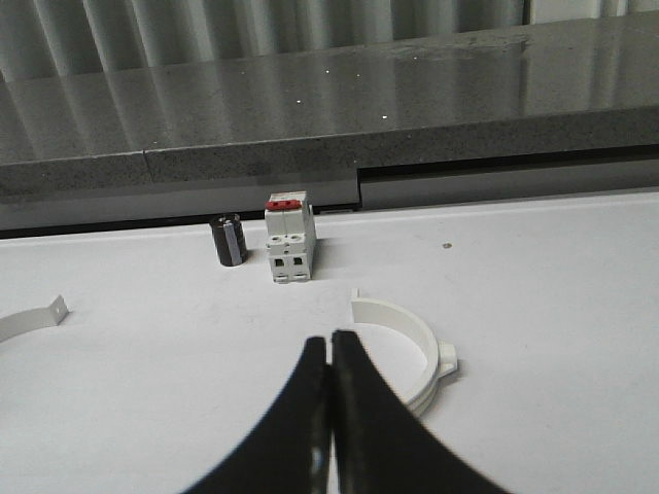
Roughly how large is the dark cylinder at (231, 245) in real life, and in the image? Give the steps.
True size ≈ 5.1 cm
Edge pixels: (223, 215), (237, 265)
Apparent size = sqrt((237 - 223)^2 + (265 - 215)^2) = 52 px
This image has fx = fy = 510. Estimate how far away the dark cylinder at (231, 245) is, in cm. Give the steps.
Distance = focal length * true size / apparent size = 510 * 5.1 / 52 = 50.0 cm
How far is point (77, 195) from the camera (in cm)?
60.8
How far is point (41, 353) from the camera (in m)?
0.42
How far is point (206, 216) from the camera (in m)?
0.61
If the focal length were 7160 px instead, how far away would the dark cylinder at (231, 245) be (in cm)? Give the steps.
Distance = focal length * true size / apparent size = 7160 * 5.1 / 52 = 702.2 cm
